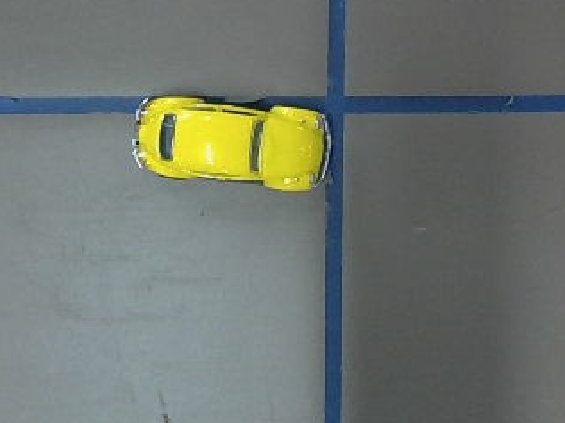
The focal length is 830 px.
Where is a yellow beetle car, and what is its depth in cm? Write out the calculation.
Position in the image: (190, 136)
Edges: (136, 132), (328, 152)
Apparent span = √((328 − 136)² + (152 − 132)²) = 193 px
True span ≈ 11.1 cm
Distance from the camera = focal length × true span ÷ apparent span = 830 × 11.1 ÷ 193 = 47.7 cm
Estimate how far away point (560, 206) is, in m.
0.493
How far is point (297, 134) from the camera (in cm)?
46.5
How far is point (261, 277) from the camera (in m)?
0.505
